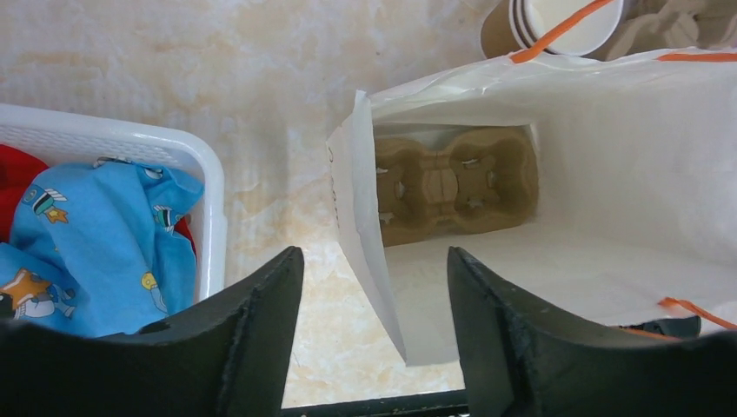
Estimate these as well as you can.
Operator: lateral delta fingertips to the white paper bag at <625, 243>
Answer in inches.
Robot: Right: 7.4in
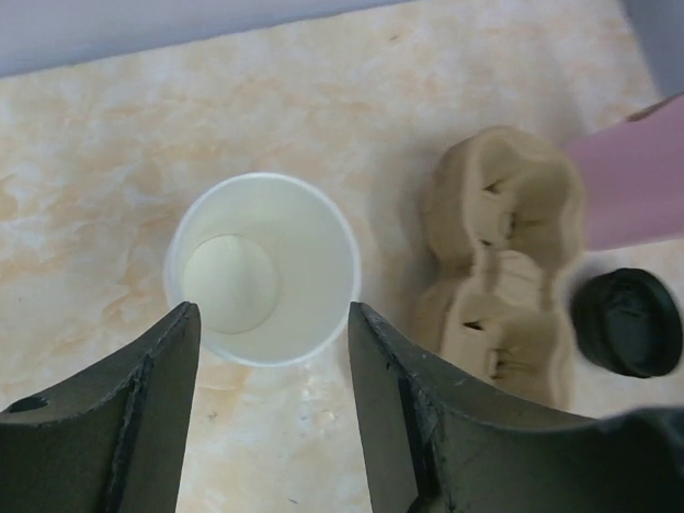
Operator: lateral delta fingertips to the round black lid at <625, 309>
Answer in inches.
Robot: Right: 12.0in
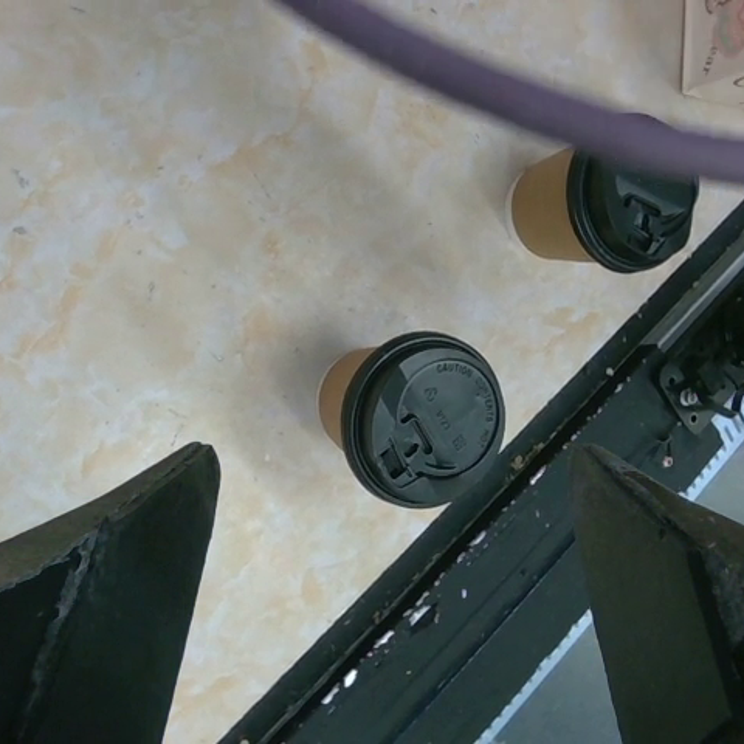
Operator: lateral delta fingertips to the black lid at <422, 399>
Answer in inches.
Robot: Right: 0.6in
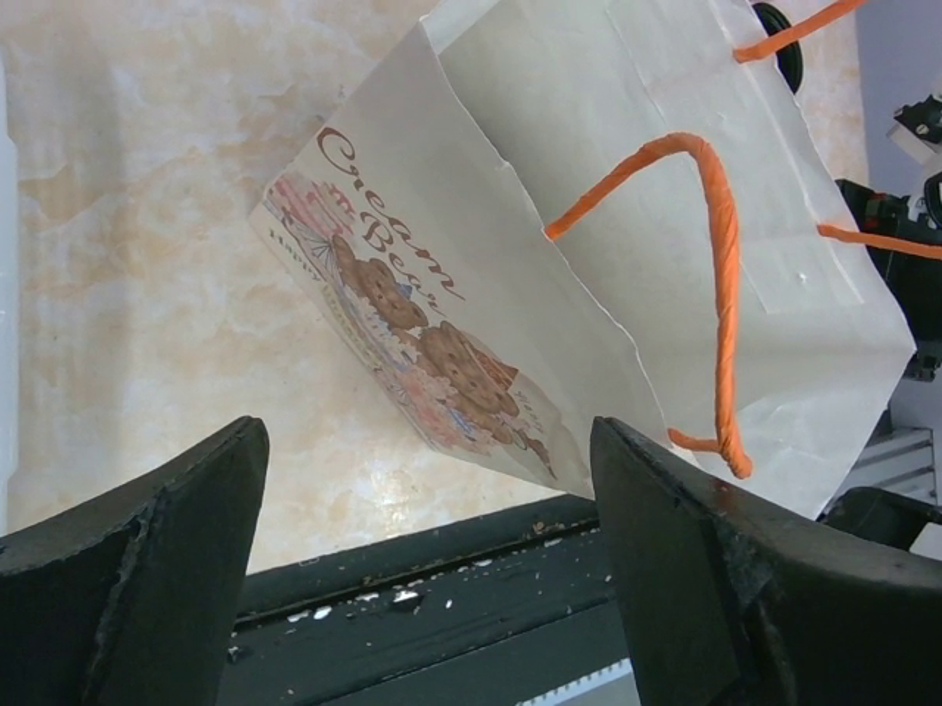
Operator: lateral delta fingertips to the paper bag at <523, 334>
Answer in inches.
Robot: Right: 1.4in
